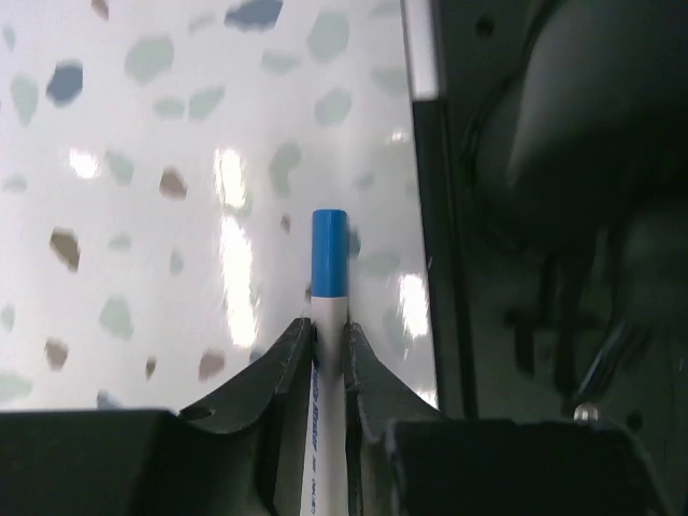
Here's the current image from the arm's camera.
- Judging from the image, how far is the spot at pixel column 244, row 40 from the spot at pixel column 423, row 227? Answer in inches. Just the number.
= 3.7
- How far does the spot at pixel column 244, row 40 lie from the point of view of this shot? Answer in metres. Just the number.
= 0.152
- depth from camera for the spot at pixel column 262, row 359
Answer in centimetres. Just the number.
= 10.5
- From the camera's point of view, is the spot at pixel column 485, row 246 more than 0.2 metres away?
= no
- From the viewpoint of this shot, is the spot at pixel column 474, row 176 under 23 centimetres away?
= yes
